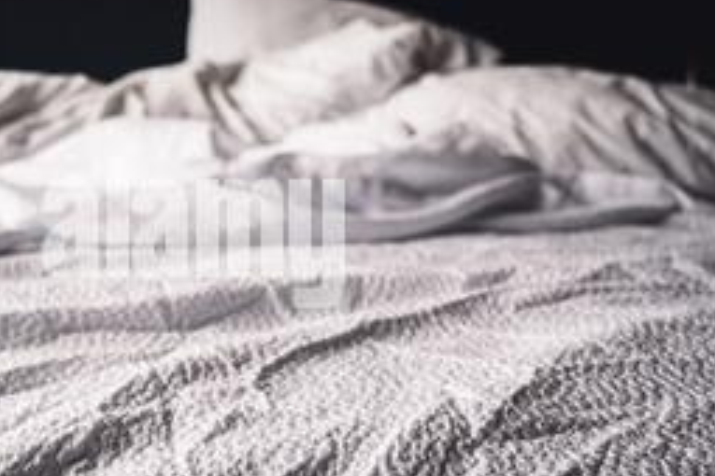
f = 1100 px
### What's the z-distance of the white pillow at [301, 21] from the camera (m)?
1.98

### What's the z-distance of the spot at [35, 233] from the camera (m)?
1.20

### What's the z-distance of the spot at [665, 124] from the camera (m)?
1.48

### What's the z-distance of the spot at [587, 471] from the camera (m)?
0.86

